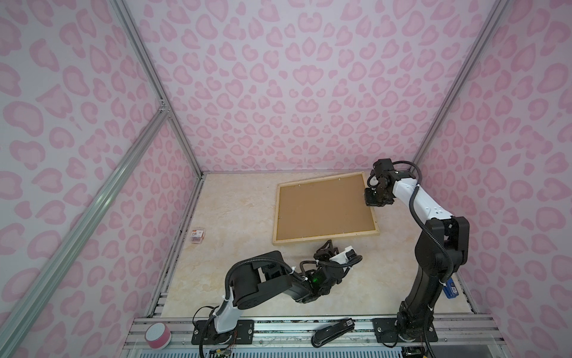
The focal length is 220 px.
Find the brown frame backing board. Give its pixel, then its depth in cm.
(337, 205), 106.7 cm
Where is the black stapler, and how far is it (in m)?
(325, 334), 0.692 m
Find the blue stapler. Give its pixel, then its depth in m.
(450, 290), 0.804 m
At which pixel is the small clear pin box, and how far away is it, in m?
(197, 236), 0.967 m
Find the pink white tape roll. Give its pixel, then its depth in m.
(158, 335), 0.690 m
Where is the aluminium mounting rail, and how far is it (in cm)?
(382, 336), 73.6 cm
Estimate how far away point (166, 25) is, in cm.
75.3
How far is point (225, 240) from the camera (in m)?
0.973
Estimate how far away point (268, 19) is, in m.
0.751
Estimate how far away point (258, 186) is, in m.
1.175
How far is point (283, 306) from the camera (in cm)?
80.5
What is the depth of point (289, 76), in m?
0.892
